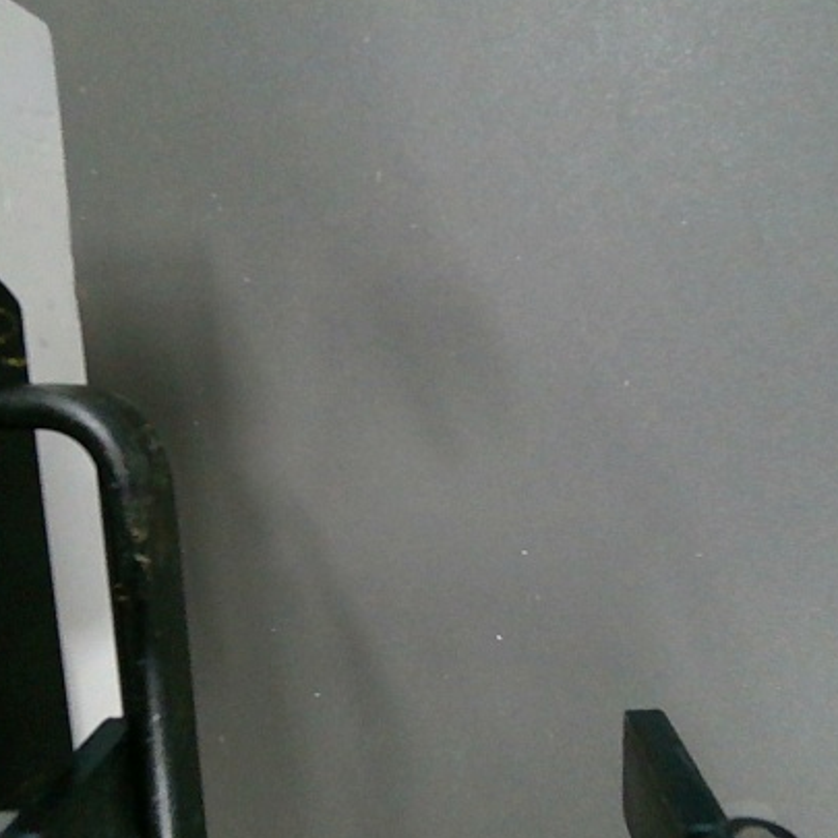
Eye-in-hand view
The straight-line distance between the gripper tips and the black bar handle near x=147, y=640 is 0.062 meters.
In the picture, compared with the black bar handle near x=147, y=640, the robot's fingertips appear lower.
